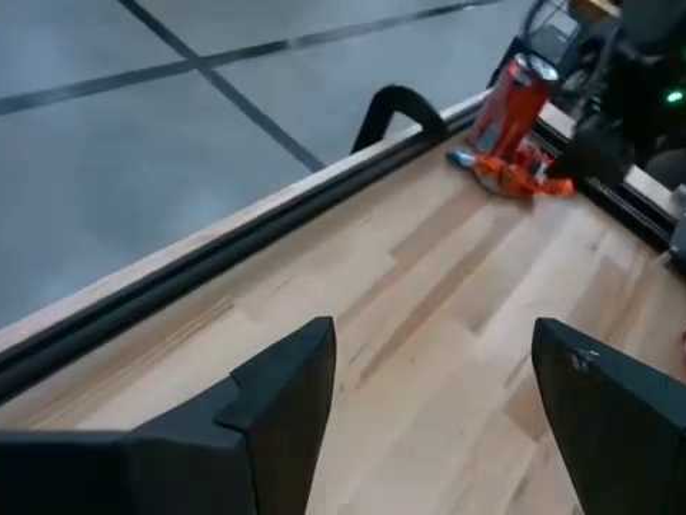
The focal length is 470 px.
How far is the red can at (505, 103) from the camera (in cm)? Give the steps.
Physical size ≈ 6.5 cm
Opposite edges: (489, 95), (536, 120)
Apparent size = √((536 − 489)² + (120 − 95)²) = 53 px
Distance from the camera = focal length × physical size / apparent size = 470 × 6.5 / 53 = 57.6 cm
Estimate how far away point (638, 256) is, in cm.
59.3
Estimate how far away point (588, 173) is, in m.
0.384
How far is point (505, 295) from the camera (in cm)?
46.4
